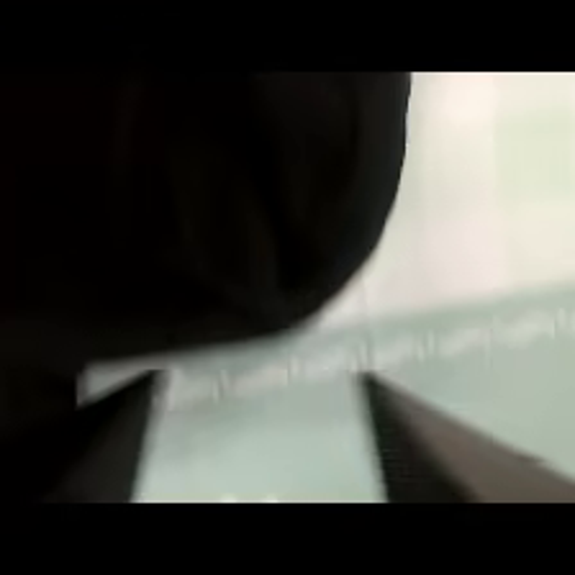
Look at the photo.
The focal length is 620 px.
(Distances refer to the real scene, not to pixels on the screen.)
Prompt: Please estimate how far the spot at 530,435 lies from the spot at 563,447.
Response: Approximately 1.9 cm.

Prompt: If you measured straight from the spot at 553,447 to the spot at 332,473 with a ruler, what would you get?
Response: Approximately 11.3 cm.

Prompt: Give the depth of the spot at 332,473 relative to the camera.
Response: Approximately 29.2 cm.

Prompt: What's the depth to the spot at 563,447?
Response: Approximately 30.7 cm.

